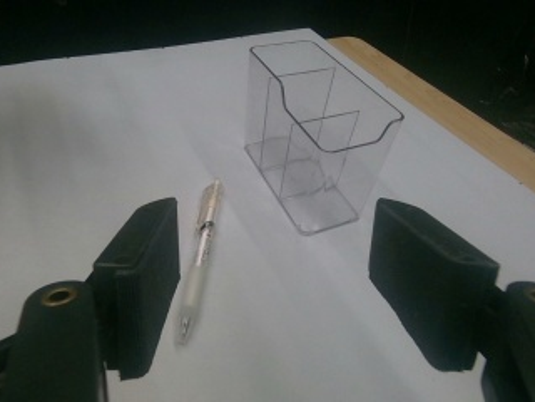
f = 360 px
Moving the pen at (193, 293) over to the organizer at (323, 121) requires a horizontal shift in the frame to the right.
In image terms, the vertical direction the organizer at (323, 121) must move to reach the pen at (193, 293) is down.
